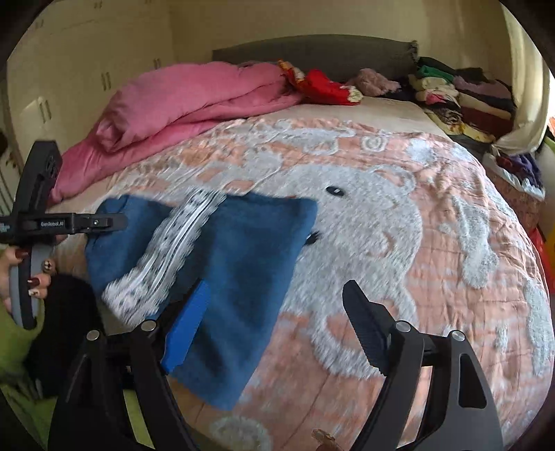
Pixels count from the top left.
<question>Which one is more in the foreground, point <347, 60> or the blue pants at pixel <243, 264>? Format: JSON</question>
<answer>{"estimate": "blue pants at pixel <243, 264>"}</answer>
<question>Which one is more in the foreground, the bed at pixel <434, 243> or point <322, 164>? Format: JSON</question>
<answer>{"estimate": "bed at pixel <434, 243>"}</answer>
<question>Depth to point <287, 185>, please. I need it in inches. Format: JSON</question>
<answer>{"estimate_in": 13.2}</answer>
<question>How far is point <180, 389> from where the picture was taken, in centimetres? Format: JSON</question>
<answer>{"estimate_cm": 14.7}</answer>
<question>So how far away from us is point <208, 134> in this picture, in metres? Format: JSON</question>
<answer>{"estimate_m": 0.613}</answer>
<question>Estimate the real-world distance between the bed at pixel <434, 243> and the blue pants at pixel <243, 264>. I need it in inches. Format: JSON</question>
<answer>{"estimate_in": 8.8}</answer>
